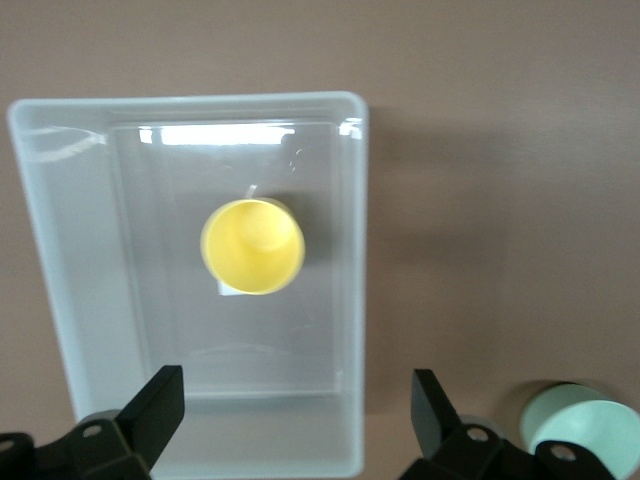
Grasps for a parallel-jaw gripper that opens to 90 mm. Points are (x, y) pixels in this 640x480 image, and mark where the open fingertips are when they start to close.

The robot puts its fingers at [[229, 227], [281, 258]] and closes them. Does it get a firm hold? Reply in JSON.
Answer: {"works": false, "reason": "too_narrow"}

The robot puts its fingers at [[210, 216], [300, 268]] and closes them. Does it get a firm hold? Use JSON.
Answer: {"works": true}

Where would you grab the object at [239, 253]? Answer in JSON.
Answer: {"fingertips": [[209, 214], [302, 267]]}

